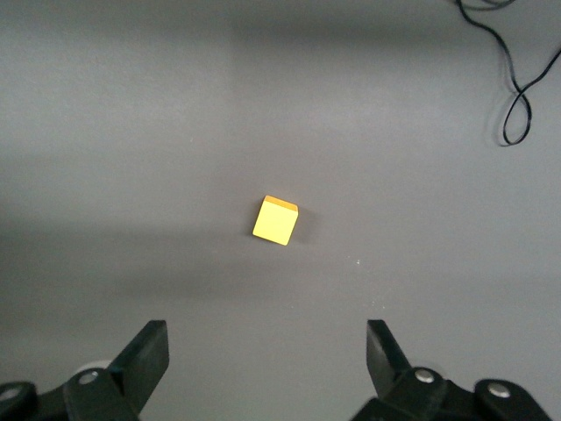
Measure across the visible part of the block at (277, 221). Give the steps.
Real span ≈ 5.3 cm
Edge pixels: (258, 214), (294, 227)
Span in the image = √((294 − 258)² + (227 − 214)²) = 38 px
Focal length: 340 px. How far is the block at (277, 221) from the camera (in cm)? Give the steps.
Depth = focal length × real span ÷ span in the image = 340 × 5.3 ÷ 38 = 47.4 cm
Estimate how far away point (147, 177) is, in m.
0.503
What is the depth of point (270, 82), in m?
0.477
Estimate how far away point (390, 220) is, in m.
0.516
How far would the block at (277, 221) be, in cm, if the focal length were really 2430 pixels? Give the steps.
Depth = focal length × real span ÷ span in the image = 2430 × 5.3 ÷ 38 = 338.9 cm
